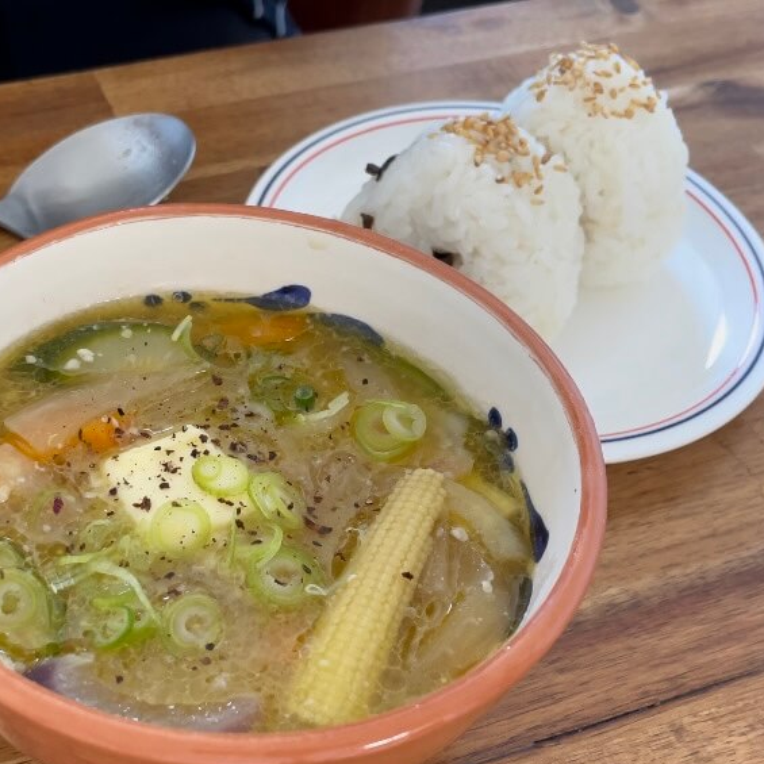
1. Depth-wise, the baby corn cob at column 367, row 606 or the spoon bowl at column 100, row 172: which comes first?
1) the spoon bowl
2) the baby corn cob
2)
